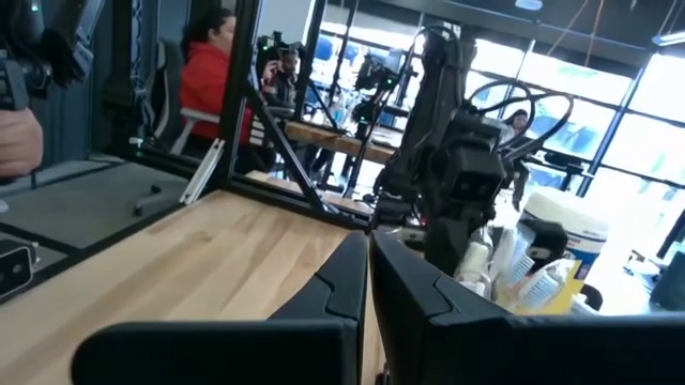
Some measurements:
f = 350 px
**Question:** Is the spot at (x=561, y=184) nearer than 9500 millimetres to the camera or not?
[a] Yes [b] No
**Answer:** [a] Yes

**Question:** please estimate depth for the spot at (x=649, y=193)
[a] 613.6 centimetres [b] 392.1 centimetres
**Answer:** [b] 392.1 centimetres

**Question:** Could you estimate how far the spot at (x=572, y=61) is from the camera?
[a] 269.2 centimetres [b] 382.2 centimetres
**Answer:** [b] 382.2 centimetres

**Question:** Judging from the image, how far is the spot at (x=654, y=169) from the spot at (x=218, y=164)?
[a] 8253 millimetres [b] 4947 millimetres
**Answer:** [b] 4947 millimetres

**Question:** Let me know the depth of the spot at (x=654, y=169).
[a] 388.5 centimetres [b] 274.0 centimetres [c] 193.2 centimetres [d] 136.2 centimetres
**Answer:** [a] 388.5 centimetres

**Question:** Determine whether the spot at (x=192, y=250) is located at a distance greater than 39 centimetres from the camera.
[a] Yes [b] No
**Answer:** [a] Yes

